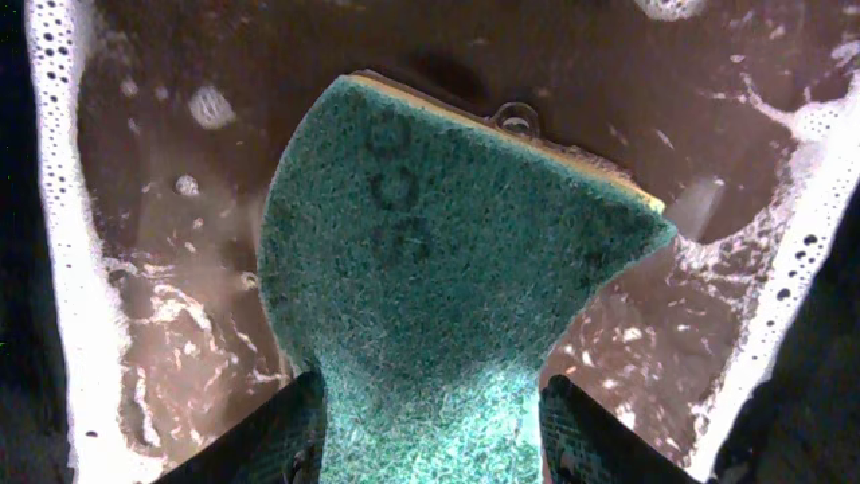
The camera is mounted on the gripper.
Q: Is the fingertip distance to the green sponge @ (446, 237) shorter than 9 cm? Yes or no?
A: yes
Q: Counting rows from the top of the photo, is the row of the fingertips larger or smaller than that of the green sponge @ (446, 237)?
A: larger
